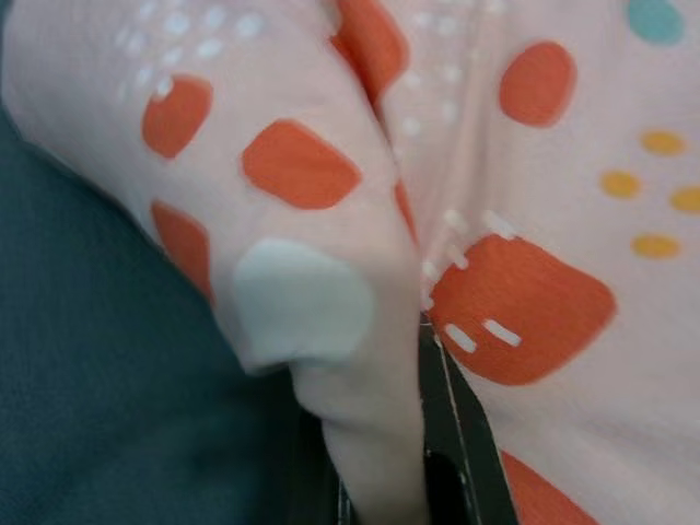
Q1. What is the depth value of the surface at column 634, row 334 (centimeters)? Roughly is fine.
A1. 9 cm.

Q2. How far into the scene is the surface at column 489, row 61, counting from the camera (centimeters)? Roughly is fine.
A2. It's about 10 cm away.

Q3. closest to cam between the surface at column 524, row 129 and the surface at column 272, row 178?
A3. That would be the surface at column 272, row 178.

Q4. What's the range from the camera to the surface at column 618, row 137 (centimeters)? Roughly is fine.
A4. I'd say 10 cm.

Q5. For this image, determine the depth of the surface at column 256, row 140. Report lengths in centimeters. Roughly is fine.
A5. Somewhere near 7 cm.

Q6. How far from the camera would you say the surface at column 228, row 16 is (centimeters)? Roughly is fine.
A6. Estimated at 7 cm.

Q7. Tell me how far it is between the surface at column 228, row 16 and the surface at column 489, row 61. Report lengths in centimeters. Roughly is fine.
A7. That's roughly 6 cm.

